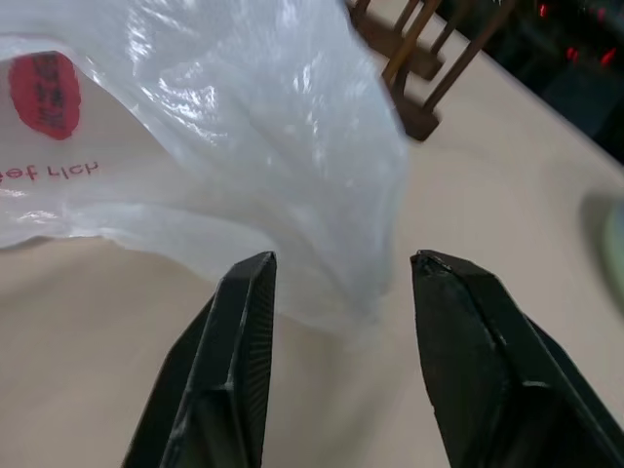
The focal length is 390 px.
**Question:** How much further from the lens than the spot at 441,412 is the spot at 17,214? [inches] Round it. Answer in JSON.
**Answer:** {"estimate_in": 2}

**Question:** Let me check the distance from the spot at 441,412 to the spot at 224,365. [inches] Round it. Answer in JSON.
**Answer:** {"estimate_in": 2}

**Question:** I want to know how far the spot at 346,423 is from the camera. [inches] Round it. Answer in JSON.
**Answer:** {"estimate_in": 4}

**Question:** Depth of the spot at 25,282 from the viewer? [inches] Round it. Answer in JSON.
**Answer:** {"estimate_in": 5}

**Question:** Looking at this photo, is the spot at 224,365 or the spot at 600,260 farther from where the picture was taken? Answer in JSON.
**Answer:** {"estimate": "spot at 600,260"}

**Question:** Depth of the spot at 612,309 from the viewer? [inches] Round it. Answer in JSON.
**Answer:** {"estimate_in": 10}

